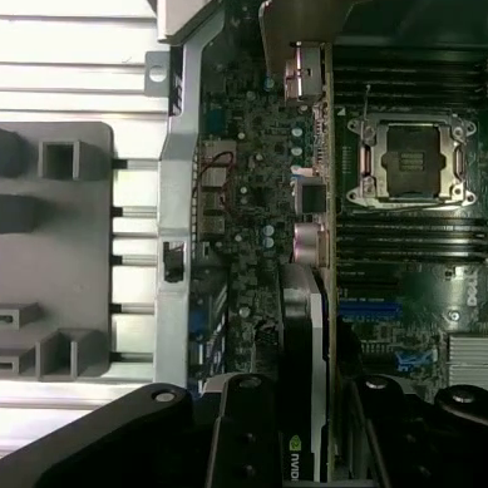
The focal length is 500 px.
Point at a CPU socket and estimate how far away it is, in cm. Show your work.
Position in the image: (412, 159)
Endpoints: (359, 161), (464, 161)
Size in the image = 464 - 359 = 105 px
Real size ≈ 8.3 cm
Depth = focal length × real size / size in the image = 500 × 8.3 / 105 = 39.5 cm
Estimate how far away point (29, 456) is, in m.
0.079
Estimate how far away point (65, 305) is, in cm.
39.9
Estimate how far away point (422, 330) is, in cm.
38.7
